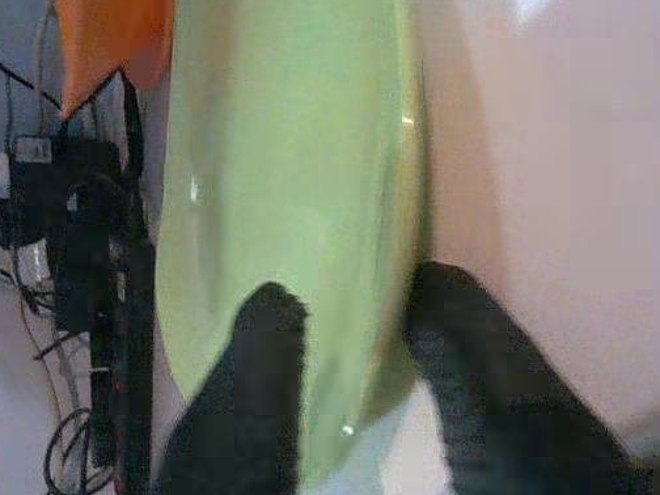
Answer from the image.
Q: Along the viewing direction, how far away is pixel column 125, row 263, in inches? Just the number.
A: 17.2
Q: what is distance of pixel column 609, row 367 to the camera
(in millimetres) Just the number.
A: 78
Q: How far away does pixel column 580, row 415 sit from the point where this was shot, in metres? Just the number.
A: 0.065
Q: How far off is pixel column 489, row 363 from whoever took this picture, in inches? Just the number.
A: 2.9
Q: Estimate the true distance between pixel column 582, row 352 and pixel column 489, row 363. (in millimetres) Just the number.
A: 19
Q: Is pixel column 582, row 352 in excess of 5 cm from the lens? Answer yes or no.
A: Yes.
